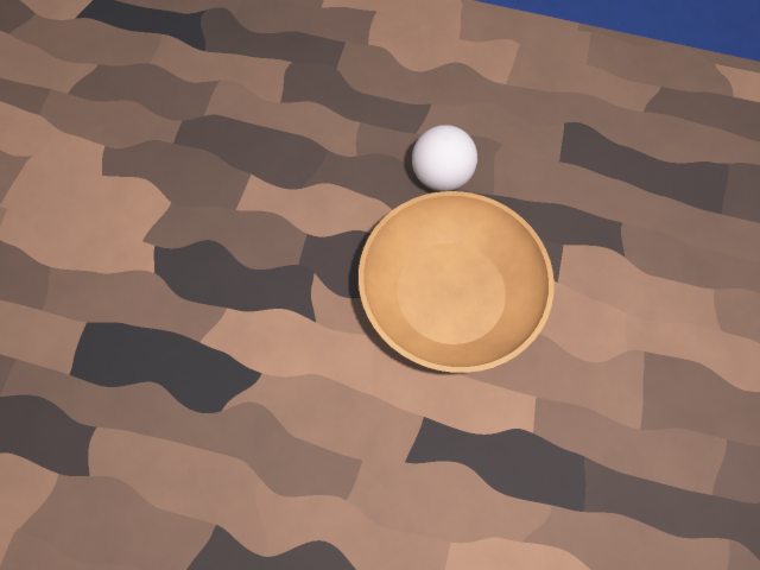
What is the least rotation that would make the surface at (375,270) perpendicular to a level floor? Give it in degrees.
40°
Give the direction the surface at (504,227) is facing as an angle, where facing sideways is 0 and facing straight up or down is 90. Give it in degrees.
36°
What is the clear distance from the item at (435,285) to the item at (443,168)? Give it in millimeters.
12 millimetres
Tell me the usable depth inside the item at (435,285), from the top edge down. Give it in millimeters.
33 millimetres
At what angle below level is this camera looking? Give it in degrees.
68°
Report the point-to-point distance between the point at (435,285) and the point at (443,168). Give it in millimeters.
98 millimetres
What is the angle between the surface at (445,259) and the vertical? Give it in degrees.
90°
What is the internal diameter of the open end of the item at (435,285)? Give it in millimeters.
146 millimetres
